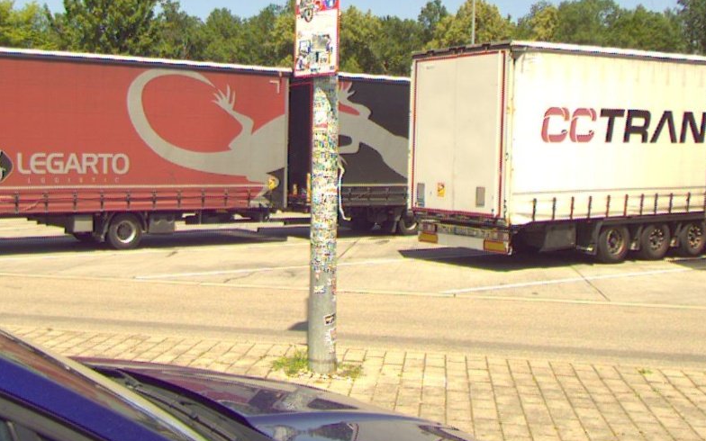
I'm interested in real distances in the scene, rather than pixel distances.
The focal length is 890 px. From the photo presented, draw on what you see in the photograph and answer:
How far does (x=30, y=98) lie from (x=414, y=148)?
778 centimetres

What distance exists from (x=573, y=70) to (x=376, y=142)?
21.9 feet

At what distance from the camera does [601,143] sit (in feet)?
59.6

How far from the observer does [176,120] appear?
19251mm

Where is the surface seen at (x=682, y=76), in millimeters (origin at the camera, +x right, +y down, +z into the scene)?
(6664, -2886, 19654)

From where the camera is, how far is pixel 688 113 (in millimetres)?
19755

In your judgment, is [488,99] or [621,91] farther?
[621,91]

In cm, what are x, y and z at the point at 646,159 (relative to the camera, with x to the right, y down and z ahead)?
(578, -119, 1912)

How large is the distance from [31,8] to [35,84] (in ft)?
94.6

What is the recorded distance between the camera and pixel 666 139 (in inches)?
765

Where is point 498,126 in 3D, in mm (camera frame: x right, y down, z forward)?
(2512, -1632, 16474)

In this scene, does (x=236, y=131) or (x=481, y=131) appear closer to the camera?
(x=481, y=131)

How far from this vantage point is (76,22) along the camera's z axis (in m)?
44.8

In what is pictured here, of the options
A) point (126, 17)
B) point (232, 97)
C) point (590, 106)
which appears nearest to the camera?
point (590, 106)

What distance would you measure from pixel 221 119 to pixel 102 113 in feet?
9.67

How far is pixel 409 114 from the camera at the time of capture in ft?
59.3

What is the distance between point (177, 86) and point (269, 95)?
246 centimetres

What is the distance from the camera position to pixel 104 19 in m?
41.8

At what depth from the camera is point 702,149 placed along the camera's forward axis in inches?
686

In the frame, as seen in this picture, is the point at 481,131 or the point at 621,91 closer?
the point at 481,131

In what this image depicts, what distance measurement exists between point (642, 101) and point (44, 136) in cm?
1202

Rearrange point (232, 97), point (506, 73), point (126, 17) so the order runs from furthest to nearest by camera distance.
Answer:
1. point (126, 17)
2. point (232, 97)
3. point (506, 73)

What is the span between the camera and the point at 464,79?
1702cm
